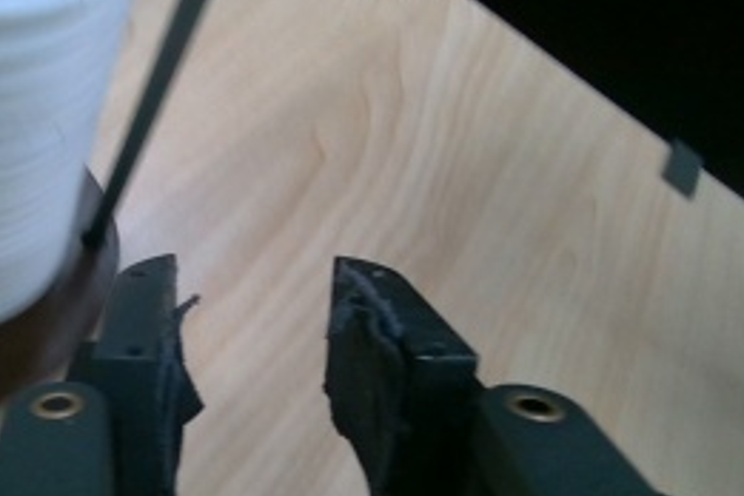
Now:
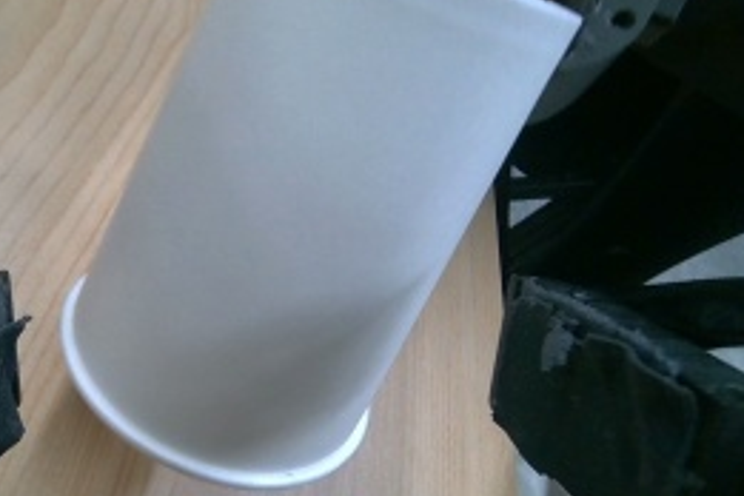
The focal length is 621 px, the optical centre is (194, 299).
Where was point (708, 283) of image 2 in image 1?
out of view
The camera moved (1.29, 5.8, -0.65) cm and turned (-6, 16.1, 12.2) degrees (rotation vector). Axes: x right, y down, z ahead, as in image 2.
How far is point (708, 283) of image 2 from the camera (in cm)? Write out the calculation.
In image 1: out of view, so can't triangulate
Estimated depth ≈ 29.2 cm
